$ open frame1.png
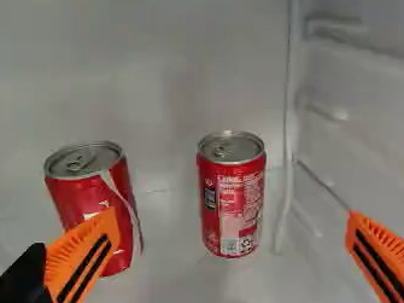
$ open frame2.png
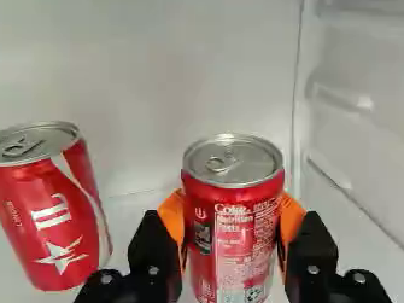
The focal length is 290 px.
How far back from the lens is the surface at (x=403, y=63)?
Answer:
7.6 inches
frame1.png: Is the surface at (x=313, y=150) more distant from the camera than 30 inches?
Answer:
no
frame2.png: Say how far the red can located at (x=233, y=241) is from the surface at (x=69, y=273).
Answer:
4.2 inches
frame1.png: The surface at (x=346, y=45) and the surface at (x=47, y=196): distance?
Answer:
14.4 inches
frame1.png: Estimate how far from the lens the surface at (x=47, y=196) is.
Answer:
14.1 inches
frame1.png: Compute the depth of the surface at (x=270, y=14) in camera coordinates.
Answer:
12.7 inches
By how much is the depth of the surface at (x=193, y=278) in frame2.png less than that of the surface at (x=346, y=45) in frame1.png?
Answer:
3.5 inches
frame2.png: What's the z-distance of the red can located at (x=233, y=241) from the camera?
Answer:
5.9 inches
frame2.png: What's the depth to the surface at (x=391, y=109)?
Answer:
8.2 inches
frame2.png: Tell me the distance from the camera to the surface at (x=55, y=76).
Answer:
10.6 inches
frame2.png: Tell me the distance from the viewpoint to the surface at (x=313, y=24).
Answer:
11.1 inches
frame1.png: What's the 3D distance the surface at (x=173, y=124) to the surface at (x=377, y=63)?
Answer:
8.9 inches
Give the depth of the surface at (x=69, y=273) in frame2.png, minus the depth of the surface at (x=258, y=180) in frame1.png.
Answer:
-1.6 inches
